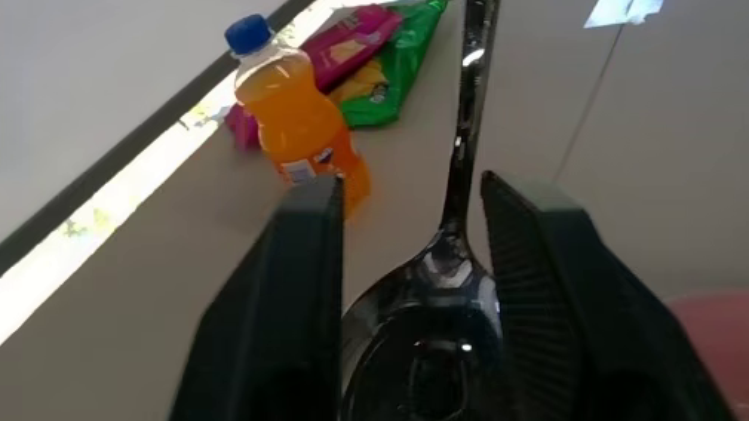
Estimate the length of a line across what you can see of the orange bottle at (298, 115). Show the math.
Real size ~ 5.5 cm
Edges: (260, 138), (328, 98)
Apparent size = sqrt((328 - 260)**2 + (138 - 98)**2) = 79 px
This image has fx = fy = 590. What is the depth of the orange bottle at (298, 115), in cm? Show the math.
Depth = focal length * real size / apparent size = 590 * 5.5 / 79 = 41.1 cm
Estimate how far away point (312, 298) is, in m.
0.067
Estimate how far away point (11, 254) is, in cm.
61.1
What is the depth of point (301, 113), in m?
0.400
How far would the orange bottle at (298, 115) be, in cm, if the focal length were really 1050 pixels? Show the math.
Depth = focal length * real size / apparent size = 1050 * 5.5 / 79 = 73.1 cm
